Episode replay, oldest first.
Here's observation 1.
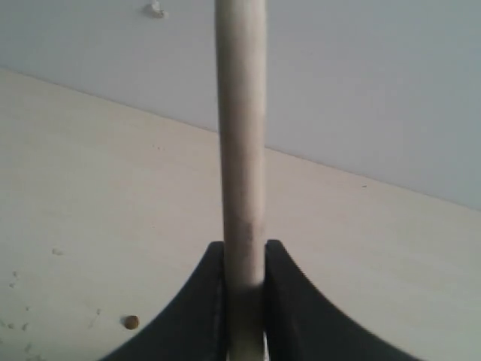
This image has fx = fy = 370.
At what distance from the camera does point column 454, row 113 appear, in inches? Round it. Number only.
15

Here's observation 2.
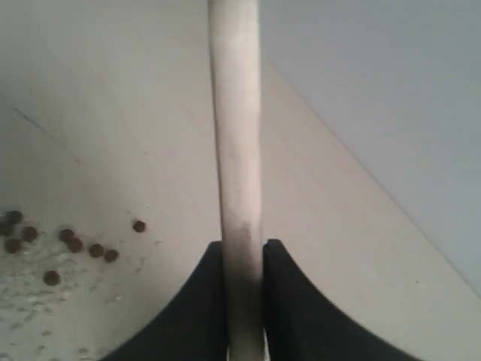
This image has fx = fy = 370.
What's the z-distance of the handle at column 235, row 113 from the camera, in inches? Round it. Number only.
3

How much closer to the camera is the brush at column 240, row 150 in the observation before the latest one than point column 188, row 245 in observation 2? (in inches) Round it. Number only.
7

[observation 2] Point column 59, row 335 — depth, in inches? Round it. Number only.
7

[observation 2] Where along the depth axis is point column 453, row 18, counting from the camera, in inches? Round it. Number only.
14

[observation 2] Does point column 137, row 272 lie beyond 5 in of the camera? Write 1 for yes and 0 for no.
1

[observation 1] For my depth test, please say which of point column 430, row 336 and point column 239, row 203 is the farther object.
point column 430, row 336

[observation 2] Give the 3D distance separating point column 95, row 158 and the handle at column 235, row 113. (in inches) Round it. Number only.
9

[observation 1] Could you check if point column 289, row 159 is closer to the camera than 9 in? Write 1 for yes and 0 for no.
0

